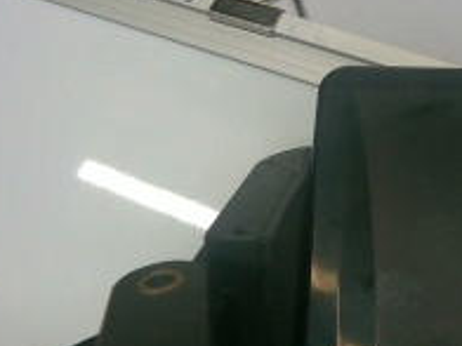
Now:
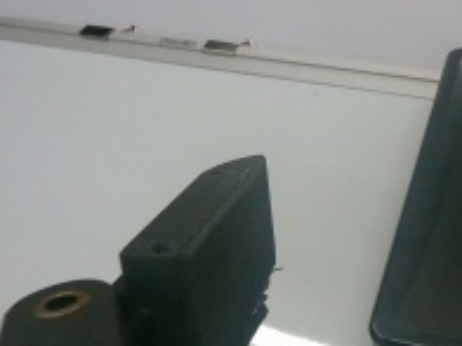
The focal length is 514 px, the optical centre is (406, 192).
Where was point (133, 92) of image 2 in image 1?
[67, 88]
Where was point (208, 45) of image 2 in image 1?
[219, 5]
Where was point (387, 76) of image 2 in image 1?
out of view
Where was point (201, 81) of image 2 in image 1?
[206, 80]
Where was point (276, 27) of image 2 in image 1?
out of view
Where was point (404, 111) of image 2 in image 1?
out of view
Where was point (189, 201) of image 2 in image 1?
on the gripper
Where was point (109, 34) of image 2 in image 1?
out of view
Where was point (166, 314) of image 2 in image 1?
on the gripper
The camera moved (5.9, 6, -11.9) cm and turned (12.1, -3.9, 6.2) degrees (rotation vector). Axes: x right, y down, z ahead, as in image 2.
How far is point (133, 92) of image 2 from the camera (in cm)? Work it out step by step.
In image 1: (67, 88)
Lens distortion: small
With the camera's turn undone = (67, 88) rotated by (-12.1, 3.9, -6.2) degrees = (116, 233)
Parallax in y = 233 - 92 = 141 px
Pixels from centre = 233 - 192 = 41 px
Depth = (focal length · move down - pixels from centre · move ahead) / parallax = (514 · 6 - 41 · (-11.9)) / 141 = (3084 - (-487.9)) / 141 = 3571.9 / 141 = 25.3 cm
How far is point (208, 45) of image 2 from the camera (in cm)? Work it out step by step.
In image 1: (219, 5)
Lens distortion: small
With the camera's turn undone = (219, 5) rotated by (-12.1, 3.9, -6.2) degrees = (253, 141)
Parallax in y = 141 - 45 = 96 px
Pixels from centre = 141 - 192 = -51 px
Depth = (focal length · move down - pixels from centre · move ahead) / parallax = (514 · 6 - (-51) · (-11.9)) / 96 = (3084 - 606.9) / 96 = 2477.1 / 96 = 25.8 cm
